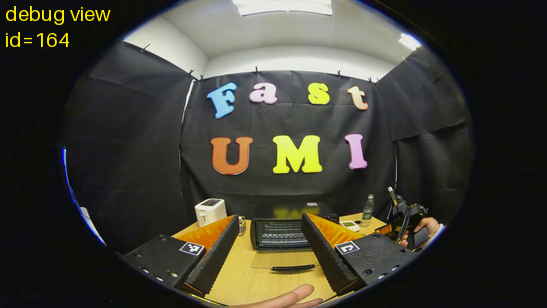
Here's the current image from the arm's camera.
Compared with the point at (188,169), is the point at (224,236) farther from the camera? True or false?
False.
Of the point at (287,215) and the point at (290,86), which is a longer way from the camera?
point at (290,86)
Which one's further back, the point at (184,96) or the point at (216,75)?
point at (216,75)
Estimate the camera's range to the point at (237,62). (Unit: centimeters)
130.3
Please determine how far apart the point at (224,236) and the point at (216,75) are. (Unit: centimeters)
143.9
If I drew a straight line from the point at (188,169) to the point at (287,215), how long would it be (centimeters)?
79.9
